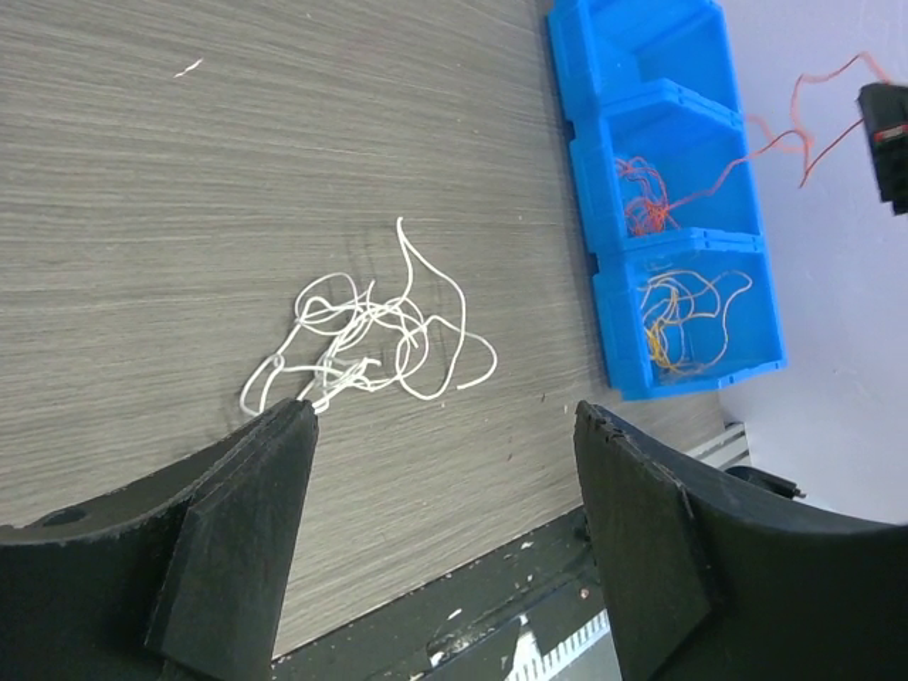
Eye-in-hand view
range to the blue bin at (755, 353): 68.5 cm
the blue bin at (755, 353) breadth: 14.6 cm
